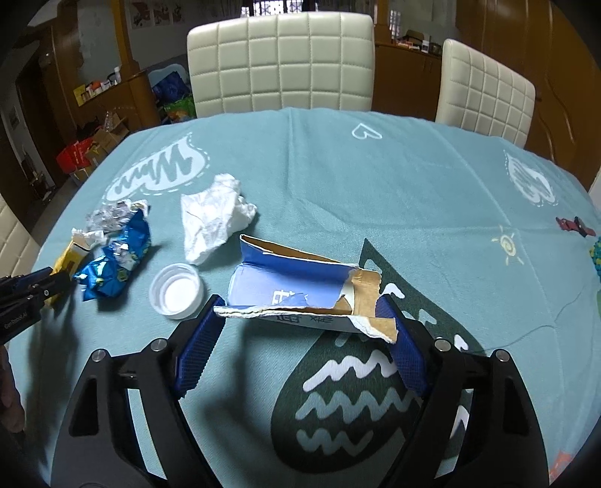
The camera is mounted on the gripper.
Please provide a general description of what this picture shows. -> A gripper holds a torn piece of blue cardboard above a table covered with a patterned cloth, on which a crumpled white tissue, shiny wrappers and a small round white item lie, with pale padded chairs behind.
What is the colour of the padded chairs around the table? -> Cream or off-white
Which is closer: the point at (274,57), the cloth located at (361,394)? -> The cloth located at (361,394) is closer.
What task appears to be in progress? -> Clearing rubbish from a table
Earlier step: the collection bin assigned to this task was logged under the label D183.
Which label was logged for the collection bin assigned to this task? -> The collection bin was logged under the label D183.
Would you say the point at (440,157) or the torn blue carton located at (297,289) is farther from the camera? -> The point at (440,157) is further away.
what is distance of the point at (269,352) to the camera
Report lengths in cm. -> That's 12.5cm.
